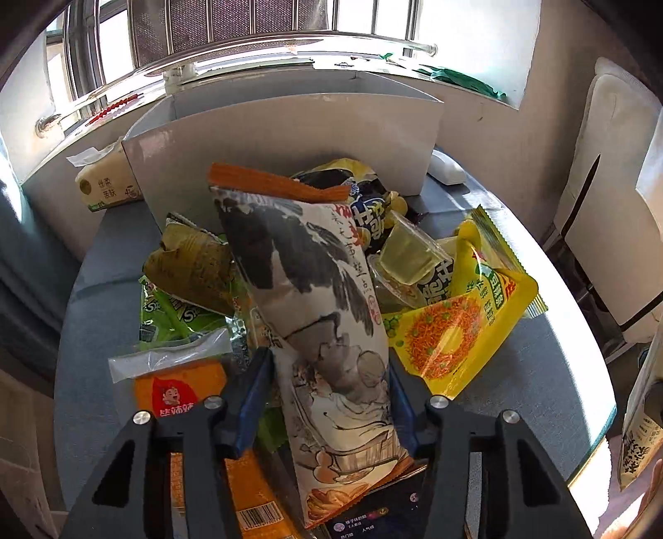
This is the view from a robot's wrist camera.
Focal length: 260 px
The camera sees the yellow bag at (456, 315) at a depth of 4.6in.
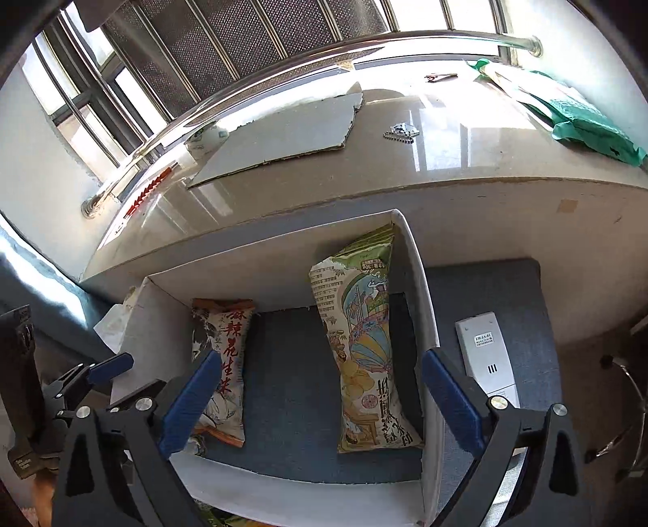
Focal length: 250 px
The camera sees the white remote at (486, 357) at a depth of 7.1in.
